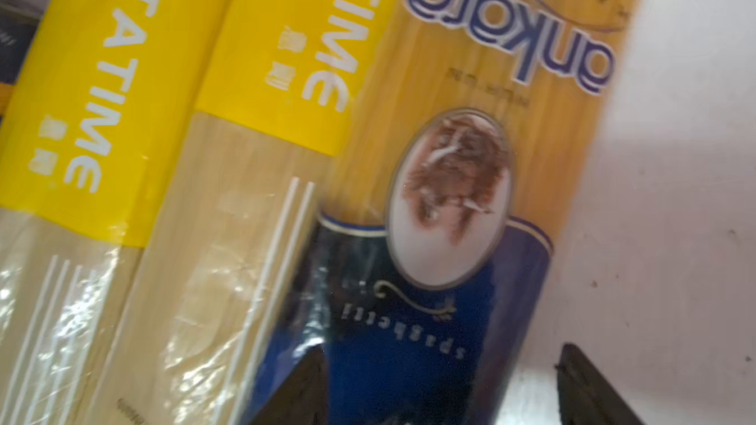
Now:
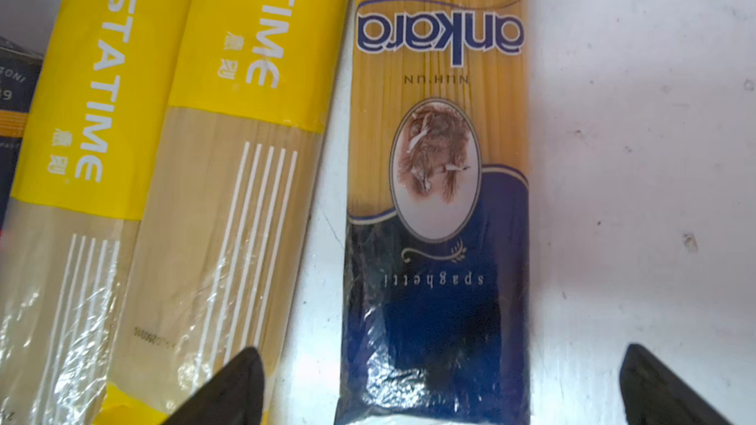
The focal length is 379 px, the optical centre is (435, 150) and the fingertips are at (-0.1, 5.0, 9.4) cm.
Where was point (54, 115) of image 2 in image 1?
[46, 97]
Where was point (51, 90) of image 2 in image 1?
[46, 64]
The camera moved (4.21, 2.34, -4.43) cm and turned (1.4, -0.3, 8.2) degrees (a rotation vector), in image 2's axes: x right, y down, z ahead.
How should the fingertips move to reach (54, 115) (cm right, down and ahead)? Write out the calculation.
Same point in image 1: (46, 97)
Lens distortion: small
Without the rotation = (46, 97) rotated by (-1.4, 0.3, -8.2) degrees = (48, 162)
Shift in y = 162 - 115 = 47 px
Pixels from centre = 162 - 150 = 12 px
Depth = (focal length * move down - pixels from centre * move ahead) / shift = (379 * 2.34 - 12 * (-4.43)) / 47 = (886.86 - (-53.16)) / 47 = 940.02 / 47 = 20.0 cm
Right of the camera = (x - centre x) * depth / focal length = (54 - 435) * 20.0 / 379 = -20.1 cm
Down from the camera = (y - centre y) * depth / focal length = (115 - 150) * 20.0 / 379 = -1.8 cm
From the fingertips = (right, down, depth) - fingertips = (-20.1, -1.8, 20.0) - (-0.1, 5.0, 9.4) = (-20.0, -6.8, 10.6) cm
Between the fingers? no
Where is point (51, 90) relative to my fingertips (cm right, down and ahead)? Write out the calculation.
Same point in image 1: (46, 64)
Lens distortion: small
Without the rotation = (46, 64) rotated by (-1.4, 0.3, -8.2) degrees = (44, 130)
Shift in y = 130 - 90 = 40 px
Pixels from centre = 130 - 150 = -20 px
Depth = (focal length * move down - pixels from centre * move ahead) / shift = (379 * 2.34 - (-20) * (-4.43)) / 40 = (886.86 - 88.6) / 40 = 798.26 / 40 = 20.0 cm
Right of the camera ~ -20.3 cm
Down from the camera ~ -3.0 cm
From the fingertips = (right, down, depth) - fingertips = (-20.3, -3.0, 20.0) - (-0.1, 5.0, 9.4) = (-20.2, -8.0, 10.6) cm
Between the fingers? no
